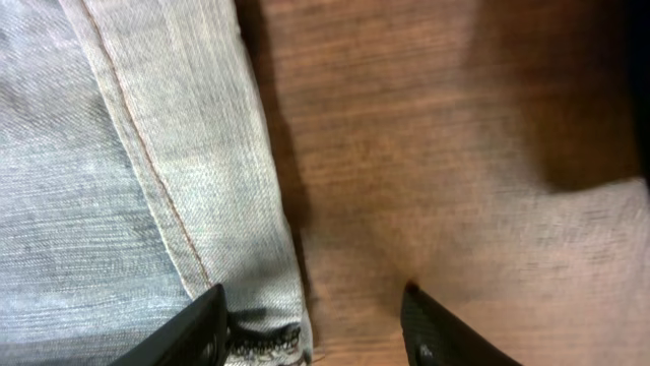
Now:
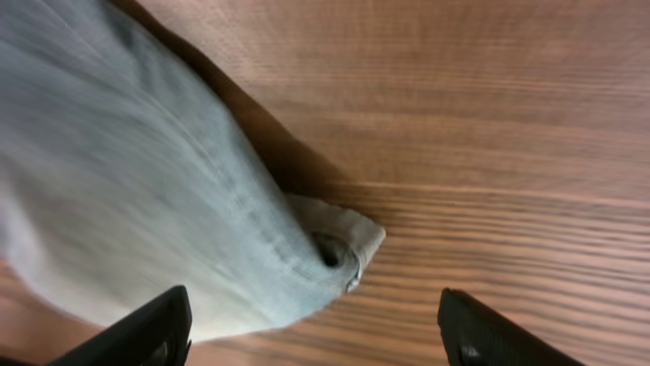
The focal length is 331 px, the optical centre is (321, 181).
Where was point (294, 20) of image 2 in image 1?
out of view
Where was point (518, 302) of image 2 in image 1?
out of view
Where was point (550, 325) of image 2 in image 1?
out of view
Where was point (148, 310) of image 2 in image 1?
on the gripper
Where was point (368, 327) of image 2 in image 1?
out of view
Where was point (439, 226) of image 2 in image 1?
out of view
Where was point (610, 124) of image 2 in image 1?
out of view
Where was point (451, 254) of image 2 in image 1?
out of view
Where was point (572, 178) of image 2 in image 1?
out of view
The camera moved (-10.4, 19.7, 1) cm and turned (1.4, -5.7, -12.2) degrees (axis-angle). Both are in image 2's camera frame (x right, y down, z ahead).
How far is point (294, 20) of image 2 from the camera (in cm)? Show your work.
Match in image 1: out of view, so can't triangulate
Estimated depth ≈ 15.4 cm
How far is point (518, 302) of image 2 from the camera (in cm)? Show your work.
Match in image 1: out of view, so can't triangulate
Estimated depth ≈ 17.6 cm
